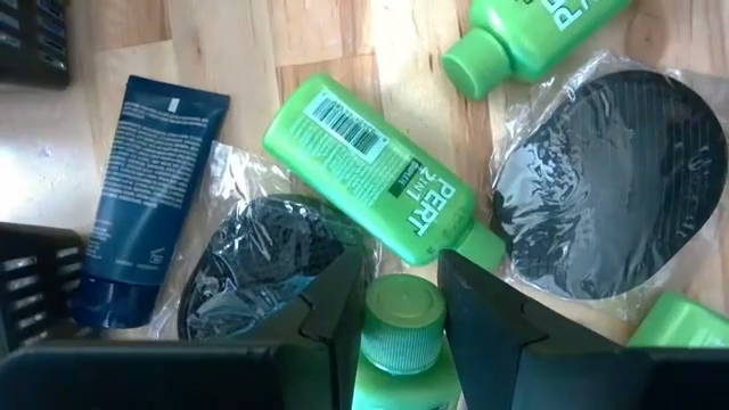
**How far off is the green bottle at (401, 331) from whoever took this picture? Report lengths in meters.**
0.09 meters.

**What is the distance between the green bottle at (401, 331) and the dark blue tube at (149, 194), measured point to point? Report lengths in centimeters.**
12 centimeters.

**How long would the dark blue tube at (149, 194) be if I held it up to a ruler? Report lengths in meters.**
0.10 meters.

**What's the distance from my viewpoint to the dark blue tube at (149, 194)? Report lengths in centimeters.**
15 centimeters.

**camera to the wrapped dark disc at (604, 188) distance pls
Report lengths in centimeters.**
14 centimeters.

